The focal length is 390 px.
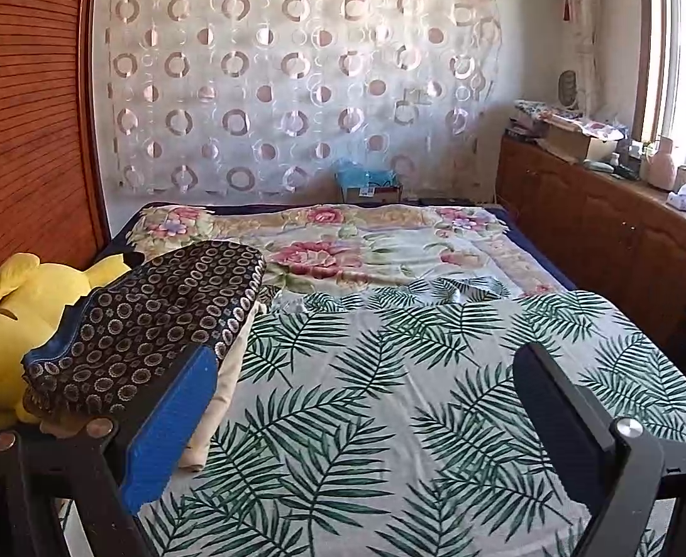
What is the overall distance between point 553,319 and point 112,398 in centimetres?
49.4

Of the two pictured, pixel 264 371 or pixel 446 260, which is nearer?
pixel 264 371

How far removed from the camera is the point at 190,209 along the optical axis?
1.34 metres

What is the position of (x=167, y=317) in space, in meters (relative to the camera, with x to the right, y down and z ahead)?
(-0.162, 0.038, 0.333)

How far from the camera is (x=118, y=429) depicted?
73 mm

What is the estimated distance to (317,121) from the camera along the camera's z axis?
1889 millimetres

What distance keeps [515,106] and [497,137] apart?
0.741ft

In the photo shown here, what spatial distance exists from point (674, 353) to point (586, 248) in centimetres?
63.6

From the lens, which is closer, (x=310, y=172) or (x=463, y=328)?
(x=463, y=328)

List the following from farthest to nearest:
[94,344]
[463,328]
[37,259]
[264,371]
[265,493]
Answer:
1. [37,259]
2. [463,328]
3. [264,371]
4. [94,344]
5. [265,493]

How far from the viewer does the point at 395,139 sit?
6.493 ft

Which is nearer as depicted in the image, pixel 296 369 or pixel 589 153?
pixel 296 369

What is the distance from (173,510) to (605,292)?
5.516 feet

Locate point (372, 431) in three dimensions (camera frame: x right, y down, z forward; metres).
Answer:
(0.024, 0.133, 0.318)

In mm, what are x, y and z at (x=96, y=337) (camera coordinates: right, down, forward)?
(-223, 58, 298)

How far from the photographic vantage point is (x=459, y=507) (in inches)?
9.76

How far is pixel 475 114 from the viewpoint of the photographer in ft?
6.33

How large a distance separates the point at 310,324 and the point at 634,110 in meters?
1.94

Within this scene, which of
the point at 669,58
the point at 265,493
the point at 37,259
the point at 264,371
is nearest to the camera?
the point at 265,493

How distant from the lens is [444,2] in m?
1.61

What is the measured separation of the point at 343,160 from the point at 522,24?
133.3cm

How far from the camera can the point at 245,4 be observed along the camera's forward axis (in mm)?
1524

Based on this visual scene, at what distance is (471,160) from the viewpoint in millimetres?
2063
